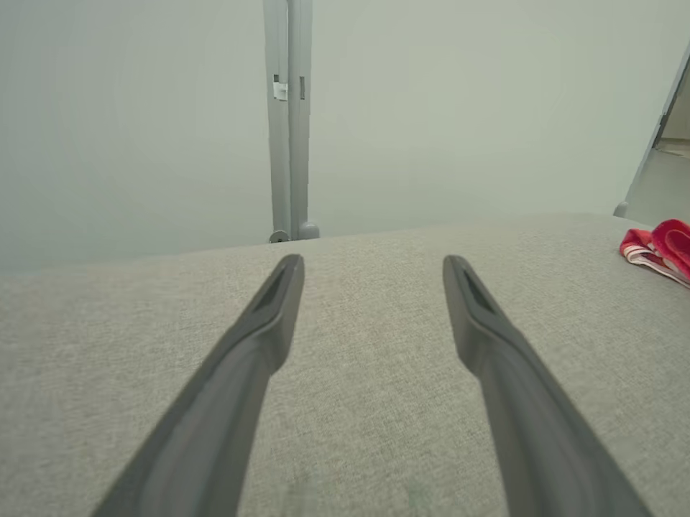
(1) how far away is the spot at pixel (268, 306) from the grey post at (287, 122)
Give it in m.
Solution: 0.568
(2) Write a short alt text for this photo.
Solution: A gripper's two grey fingers reach over a pale, fabric-like surface with light panels behind it.
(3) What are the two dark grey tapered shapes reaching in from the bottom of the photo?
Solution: They are the fingers of the gripper.
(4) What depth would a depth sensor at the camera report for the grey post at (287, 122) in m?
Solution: 0.593
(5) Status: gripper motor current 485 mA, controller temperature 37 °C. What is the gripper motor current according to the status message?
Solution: The gripper motor current is 485 mA.
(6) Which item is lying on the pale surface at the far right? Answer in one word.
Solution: Cloth
